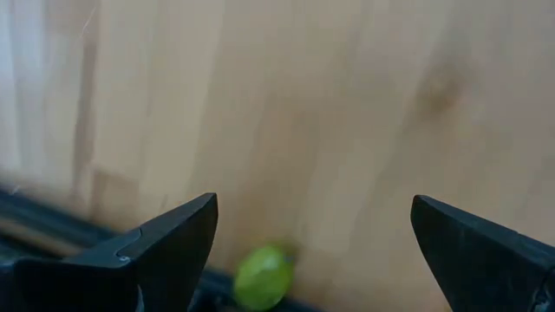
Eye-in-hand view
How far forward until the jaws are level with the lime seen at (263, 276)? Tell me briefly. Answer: The axial distance from the jaws to the lime seen at (263, 276) is 77 millimetres.
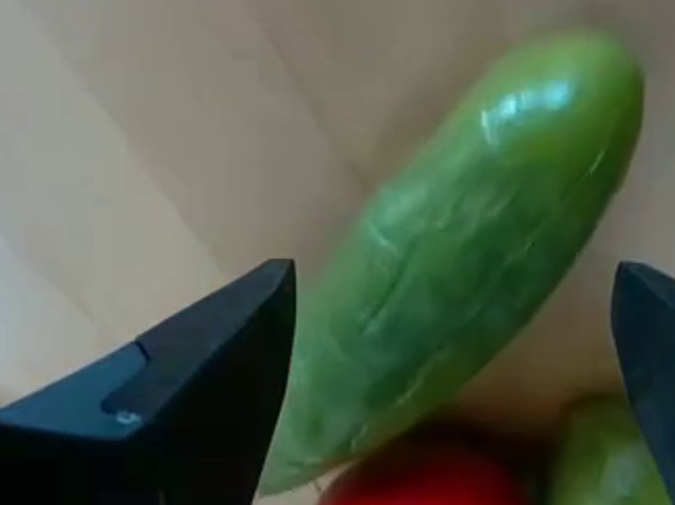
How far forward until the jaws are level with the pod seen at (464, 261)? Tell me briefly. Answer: The axial distance from the jaws to the pod seen at (464, 261) is 18 millimetres.
